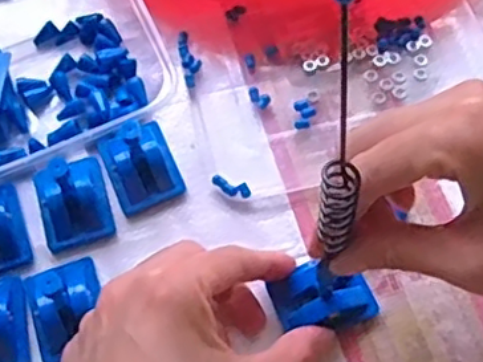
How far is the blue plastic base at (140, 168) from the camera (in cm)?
38.1
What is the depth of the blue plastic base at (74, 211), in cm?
36.9
